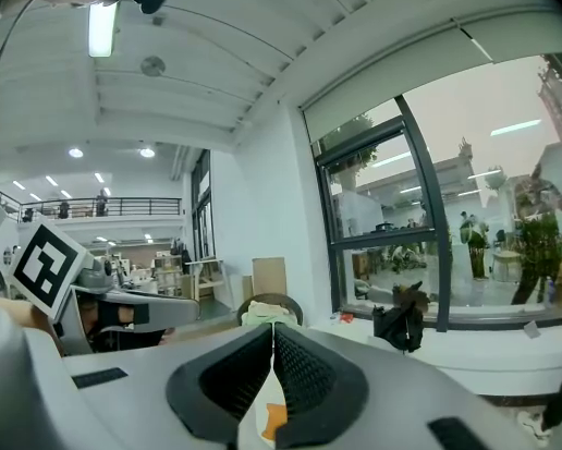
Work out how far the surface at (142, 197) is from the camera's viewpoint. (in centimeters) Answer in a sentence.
The surface at (142, 197) is at a depth of 553.5cm.
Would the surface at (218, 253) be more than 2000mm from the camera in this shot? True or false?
True.
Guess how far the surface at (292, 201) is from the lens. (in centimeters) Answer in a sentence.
The surface at (292, 201) is at a depth of 151.6cm.
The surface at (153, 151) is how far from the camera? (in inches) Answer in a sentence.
The estimated depth of the surface at (153, 151) from the camera is 199.6in.
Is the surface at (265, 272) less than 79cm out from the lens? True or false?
False.
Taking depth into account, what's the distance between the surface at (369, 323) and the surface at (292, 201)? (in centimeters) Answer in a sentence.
The segment joining the surface at (369, 323) and the surface at (292, 201) has a length of 126.6cm.
